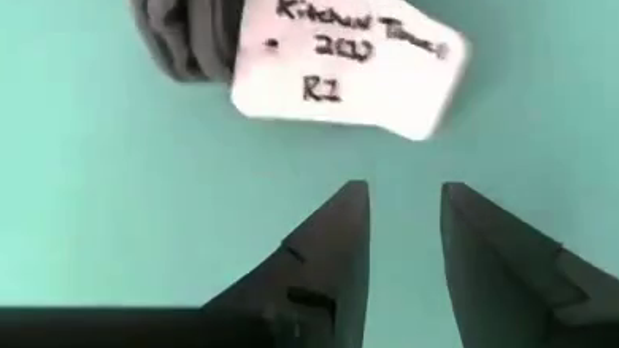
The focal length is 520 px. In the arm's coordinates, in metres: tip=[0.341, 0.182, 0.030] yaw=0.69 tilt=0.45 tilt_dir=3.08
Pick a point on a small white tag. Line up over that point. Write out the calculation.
Small white tag: pixel (349, 54)
Where the gripper would land: (428, 186)
Gap right in the picture ≈ -0.019 m
Gap up in the picture ≈ 0.032 m
Picture right, in the arm's axes = (cos(yaw), sin(yaw)) = (cos(0.69), sin(0.69)) = (0.771, 0.637)
Picture up, in the arm's axes = (-sin(yaw), cos(yaw)) = (-0.637, 0.771)
Move = gap right × picture right + gap up × picture up = -0.019 × (0.771, 0.637) + 0.032 × (-0.637, 0.771) = (-0.035, 0.013) m
Goal = tip + move = (0.341, 0.182) + (-0.035, 0.013) = (0.306, 0.195) m
Length of the move = √((-0.035)² + 0.013²) = 0.037 m
Lined up before the move (within 0.02 m)? 0.037 ≥ 0.02, so no
